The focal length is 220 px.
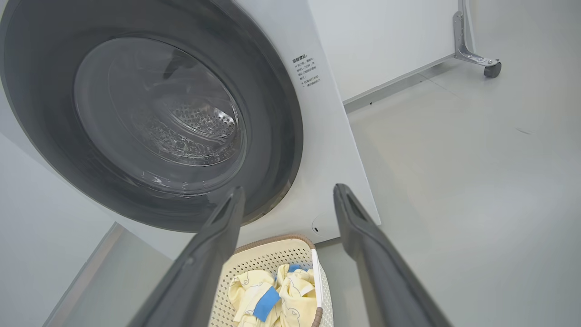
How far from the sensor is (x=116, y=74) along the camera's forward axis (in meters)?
0.359

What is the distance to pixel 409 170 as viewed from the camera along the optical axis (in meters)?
0.677

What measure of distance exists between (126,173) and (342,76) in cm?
83.3

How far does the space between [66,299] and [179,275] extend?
1379 millimetres

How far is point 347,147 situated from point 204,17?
11.73 inches

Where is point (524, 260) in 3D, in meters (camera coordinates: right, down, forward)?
(0.442, 0.186, 0.398)

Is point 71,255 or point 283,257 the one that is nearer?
point 283,257

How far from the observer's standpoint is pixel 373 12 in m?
0.821

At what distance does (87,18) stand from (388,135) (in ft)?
2.780

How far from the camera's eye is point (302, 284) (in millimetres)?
443

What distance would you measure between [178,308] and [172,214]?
1.570ft

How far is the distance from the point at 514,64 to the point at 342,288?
1.043 metres

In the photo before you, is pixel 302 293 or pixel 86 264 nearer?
pixel 302 293

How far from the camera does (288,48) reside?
31.6 centimetres

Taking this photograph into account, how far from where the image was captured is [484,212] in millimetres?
495

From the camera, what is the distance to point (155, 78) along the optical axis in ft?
1.222

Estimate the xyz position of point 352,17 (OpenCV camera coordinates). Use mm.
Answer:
(233, -537, 825)

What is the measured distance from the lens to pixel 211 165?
0.498 meters

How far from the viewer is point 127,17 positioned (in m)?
0.281

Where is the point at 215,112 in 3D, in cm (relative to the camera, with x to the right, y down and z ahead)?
(-13.7, -9.1, 41.5)

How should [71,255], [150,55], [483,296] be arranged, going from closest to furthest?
1. [150,55]
2. [483,296]
3. [71,255]

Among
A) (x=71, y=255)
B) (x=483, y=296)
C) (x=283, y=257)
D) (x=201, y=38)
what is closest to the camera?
(x=201, y=38)

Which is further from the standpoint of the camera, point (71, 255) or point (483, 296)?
point (71, 255)
